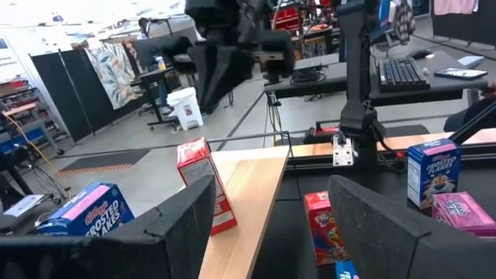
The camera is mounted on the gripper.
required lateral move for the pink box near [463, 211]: Right
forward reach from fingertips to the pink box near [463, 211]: 170 millimetres
